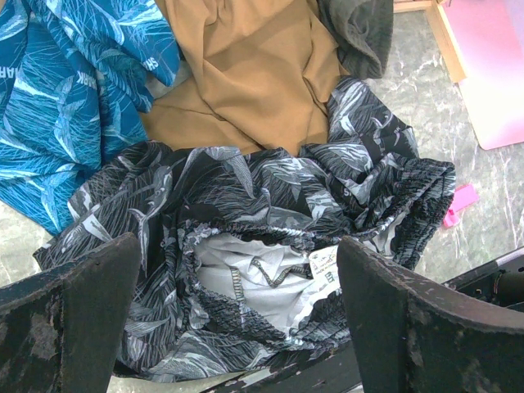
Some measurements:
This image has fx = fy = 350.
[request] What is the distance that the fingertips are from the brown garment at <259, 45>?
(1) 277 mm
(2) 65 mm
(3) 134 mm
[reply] 1
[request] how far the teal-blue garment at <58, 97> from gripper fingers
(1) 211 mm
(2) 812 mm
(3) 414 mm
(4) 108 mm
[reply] 1
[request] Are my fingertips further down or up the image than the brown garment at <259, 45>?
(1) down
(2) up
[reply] 1
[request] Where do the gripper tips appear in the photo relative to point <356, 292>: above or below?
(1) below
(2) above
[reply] 2
